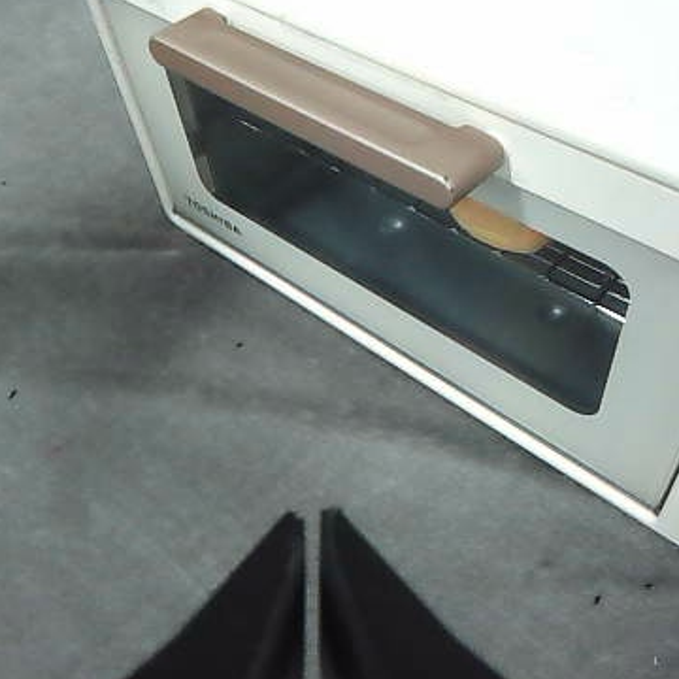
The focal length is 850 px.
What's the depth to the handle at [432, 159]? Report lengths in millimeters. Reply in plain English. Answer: The distance between the lens and the handle at [432, 159] is 249 mm.
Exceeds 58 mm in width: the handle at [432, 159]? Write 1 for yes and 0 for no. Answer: 0
